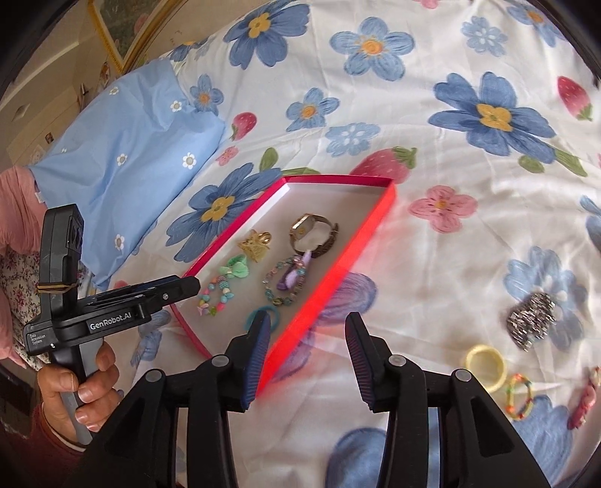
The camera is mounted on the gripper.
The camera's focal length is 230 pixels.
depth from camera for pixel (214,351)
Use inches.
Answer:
8.9 inches
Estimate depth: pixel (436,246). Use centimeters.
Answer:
20.8 centimeters
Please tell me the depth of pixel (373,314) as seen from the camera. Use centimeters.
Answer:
18.7 centimeters
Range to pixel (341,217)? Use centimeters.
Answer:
29.4 centimeters
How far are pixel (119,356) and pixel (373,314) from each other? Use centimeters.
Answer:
44.3 centimeters
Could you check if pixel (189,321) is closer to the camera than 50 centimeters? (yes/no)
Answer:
yes
